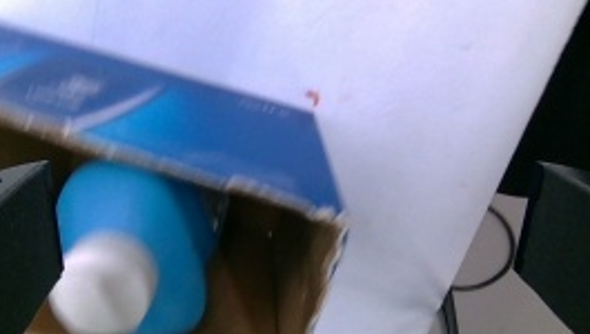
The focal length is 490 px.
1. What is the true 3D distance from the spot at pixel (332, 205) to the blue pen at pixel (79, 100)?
Not in frame.
2. At which pixel can you see a bottle, and how far away, in cm?
(143, 246), 16.2 cm
